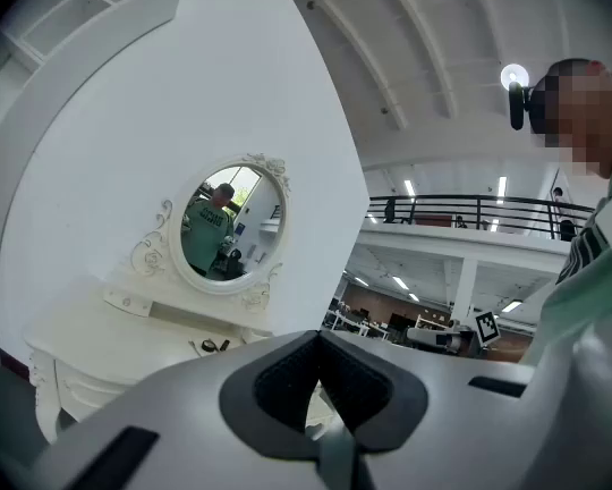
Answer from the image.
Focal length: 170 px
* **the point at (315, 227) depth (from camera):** 41.8 inches
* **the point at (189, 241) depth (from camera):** 25.3 inches
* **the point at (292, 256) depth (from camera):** 38.4 inches
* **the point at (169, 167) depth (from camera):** 21.2 inches
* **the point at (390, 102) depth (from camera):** 124.3 inches
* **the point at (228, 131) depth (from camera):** 25.6 inches
